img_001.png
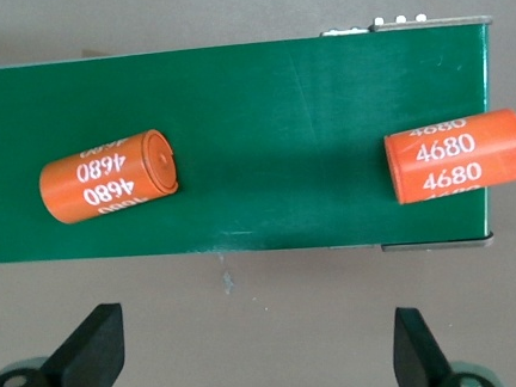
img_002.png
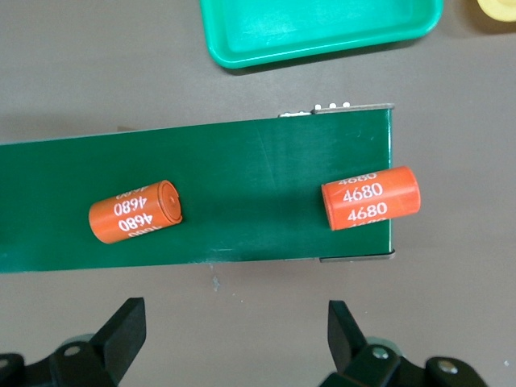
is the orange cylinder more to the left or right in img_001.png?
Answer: left
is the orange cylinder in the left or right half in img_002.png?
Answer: left
